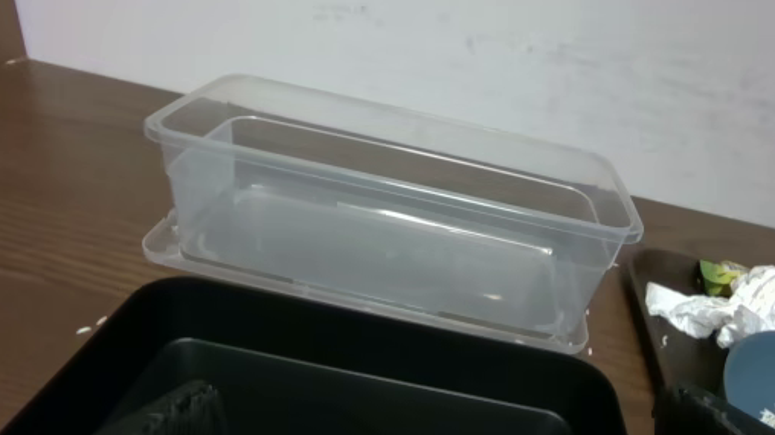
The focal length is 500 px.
in my own camera frame should I move up or down so I'm pointing straight at the black tray near 389,412 That's a move down.
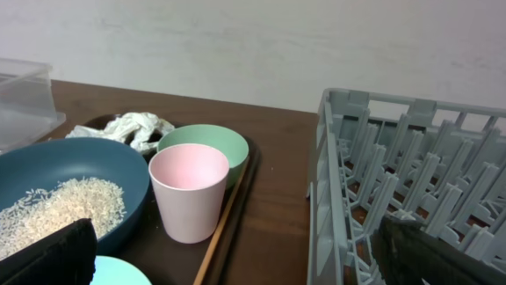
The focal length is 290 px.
in my own camera frame should I move up or down so I'm pointing straight at the wooden stick That's a move down.
